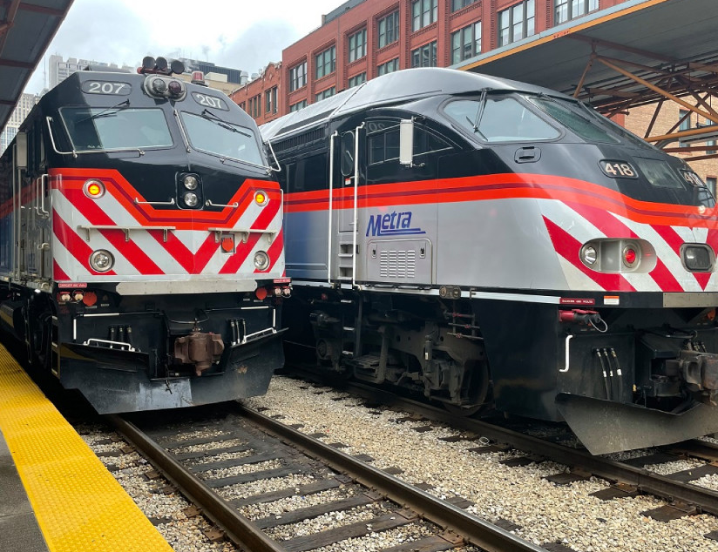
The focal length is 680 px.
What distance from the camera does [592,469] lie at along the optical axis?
19.1 feet

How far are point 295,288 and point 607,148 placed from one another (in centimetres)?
483

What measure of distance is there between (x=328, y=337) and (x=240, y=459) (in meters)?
3.30

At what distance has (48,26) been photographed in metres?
11.3

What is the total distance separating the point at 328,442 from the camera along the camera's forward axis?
662cm

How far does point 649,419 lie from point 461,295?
6.43 feet

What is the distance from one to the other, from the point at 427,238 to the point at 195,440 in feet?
10.2

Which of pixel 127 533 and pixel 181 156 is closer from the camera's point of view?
pixel 127 533

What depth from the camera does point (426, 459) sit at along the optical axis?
6.15m

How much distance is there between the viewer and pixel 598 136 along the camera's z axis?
653cm

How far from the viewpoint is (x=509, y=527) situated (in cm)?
461

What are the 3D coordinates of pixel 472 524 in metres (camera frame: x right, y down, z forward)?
(0.73, 1.59, 4.36)

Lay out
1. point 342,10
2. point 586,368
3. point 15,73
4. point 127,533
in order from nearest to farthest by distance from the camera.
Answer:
point 127,533 < point 586,368 < point 15,73 < point 342,10

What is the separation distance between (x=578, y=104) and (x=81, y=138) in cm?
521

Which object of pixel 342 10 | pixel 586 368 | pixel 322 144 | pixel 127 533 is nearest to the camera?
pixel 127 533

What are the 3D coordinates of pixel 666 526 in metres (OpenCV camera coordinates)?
(2.13, 1.74, 4.74)

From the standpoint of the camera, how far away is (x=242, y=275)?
7610 mm

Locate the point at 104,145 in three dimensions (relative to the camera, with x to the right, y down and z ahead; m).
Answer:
(-2.62, -1.34, 6.97)

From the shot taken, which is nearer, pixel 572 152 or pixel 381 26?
pixel 572 152

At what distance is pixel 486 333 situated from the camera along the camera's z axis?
6398 mm

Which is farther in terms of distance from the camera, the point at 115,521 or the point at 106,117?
the point at 106,117

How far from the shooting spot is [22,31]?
1165cm

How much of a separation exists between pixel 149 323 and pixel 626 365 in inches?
184
